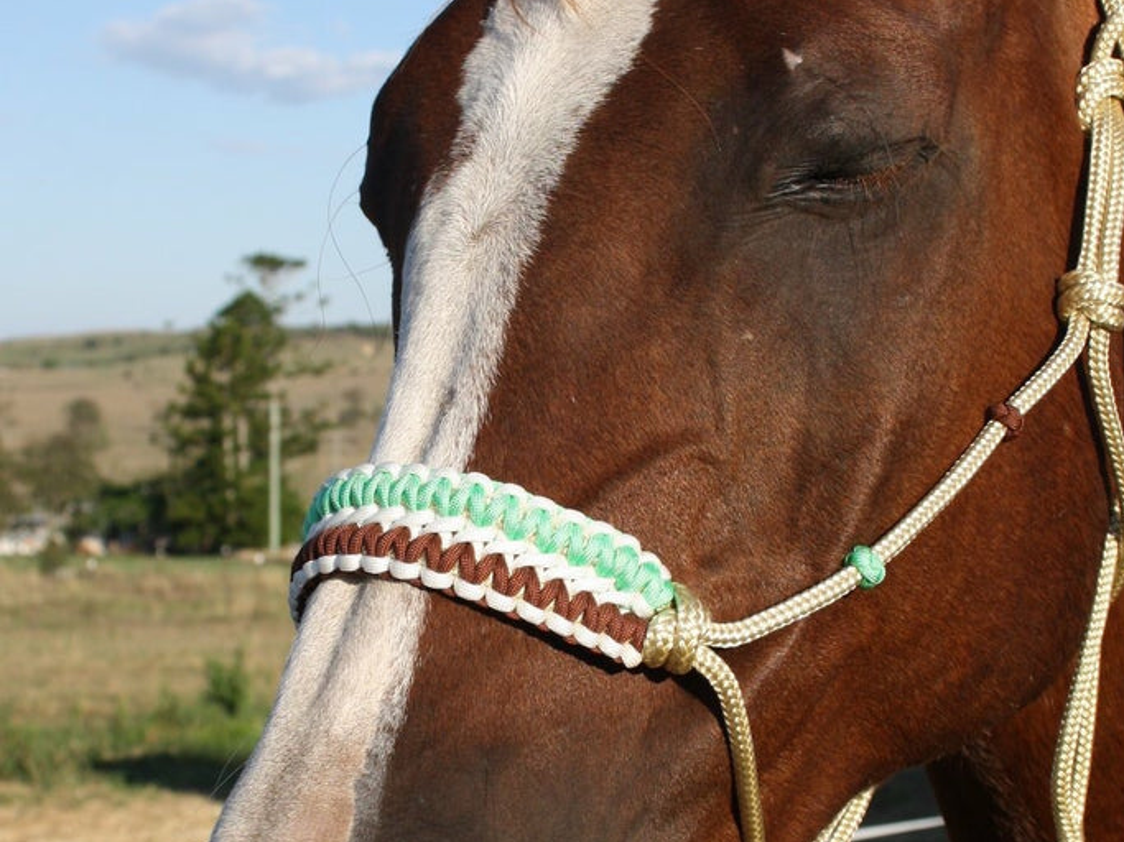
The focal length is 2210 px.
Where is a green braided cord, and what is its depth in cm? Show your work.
Pixel: (499, 517)
Opposite edges: (333, 477), (668, 576)
Span in the image = √((668 − 333)² + (576 − 477)²) = 349 px
Real span ≈ 13.0 cm
Distance from the camera = focal length × real span / span in the image = 2210 × 13.0 / 349 = 82.3 cm
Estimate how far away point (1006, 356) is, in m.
0.935
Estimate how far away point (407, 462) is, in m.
0.833
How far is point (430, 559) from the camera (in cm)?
80.8
